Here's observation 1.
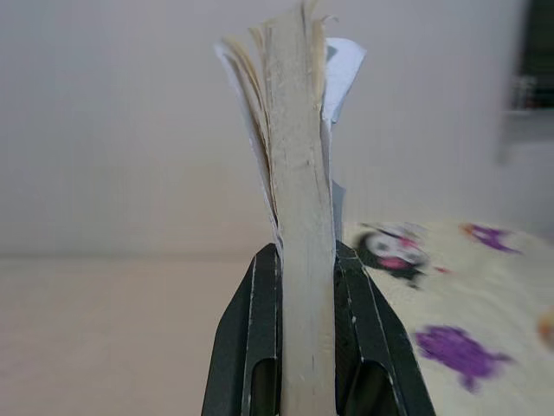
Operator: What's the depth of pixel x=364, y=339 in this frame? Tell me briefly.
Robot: It's about 6.8 centimetres away.
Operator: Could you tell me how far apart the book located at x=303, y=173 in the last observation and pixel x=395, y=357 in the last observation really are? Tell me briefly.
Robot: Close to 5.1 centimetres.
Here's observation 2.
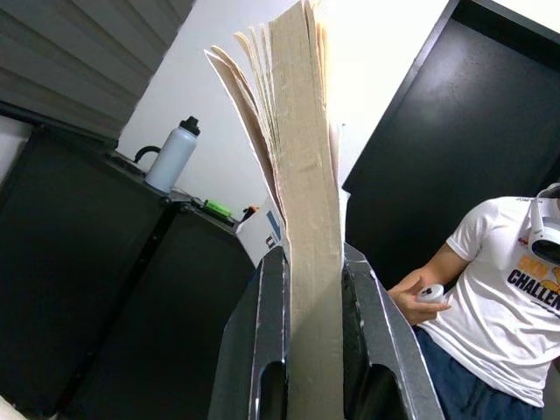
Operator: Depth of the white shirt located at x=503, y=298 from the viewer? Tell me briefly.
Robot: 96.1 centimetres.
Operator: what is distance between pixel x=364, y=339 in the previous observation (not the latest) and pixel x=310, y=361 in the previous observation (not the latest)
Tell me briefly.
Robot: My estimate is 1.6 centimetres.
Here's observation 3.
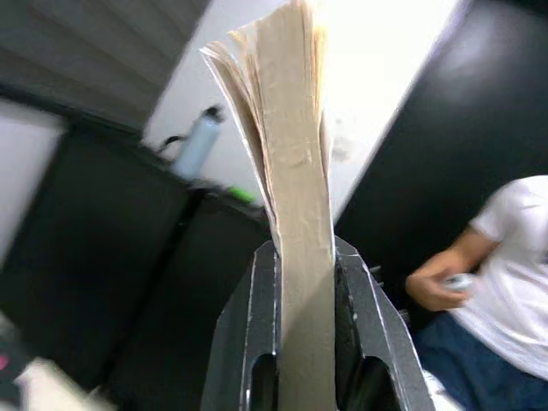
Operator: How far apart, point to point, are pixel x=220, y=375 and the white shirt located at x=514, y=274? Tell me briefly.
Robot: 111.0 centimetres
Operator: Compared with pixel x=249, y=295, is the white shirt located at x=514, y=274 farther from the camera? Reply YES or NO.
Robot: YES.
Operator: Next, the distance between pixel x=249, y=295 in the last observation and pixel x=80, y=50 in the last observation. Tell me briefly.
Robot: Close to 103.3 centimetres.
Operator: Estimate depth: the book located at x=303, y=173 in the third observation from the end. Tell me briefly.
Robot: It's about 9.7 centimetres away.
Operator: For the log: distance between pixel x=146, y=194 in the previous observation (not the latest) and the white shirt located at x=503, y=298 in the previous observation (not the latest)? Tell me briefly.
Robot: Straight line: 99.3 centimetres.
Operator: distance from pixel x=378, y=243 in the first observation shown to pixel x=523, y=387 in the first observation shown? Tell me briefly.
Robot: Looks like 45.7 centimetres.
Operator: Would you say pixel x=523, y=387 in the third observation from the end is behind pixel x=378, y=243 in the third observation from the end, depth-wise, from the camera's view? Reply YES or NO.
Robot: NO.
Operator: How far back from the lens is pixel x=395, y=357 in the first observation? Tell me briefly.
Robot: It's 6.6 centimetres away.
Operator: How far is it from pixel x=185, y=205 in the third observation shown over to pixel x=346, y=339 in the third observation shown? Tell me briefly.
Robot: That's roughly 92.4 centimetres.
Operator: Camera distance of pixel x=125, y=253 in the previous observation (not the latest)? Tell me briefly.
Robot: It's about 94.3 centimetres away.
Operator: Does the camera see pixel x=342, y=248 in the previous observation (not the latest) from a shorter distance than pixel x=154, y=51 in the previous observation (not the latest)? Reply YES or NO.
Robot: YES.
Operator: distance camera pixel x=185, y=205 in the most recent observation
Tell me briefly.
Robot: 95.6 centimetres.
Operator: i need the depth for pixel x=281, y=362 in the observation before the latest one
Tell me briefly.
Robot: It's about 6.4 centimetres away.
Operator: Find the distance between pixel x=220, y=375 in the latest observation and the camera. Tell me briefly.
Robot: 6.2 centimetres from the camera.
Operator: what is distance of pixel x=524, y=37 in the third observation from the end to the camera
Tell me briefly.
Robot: Looks like 81.6 centimetres.
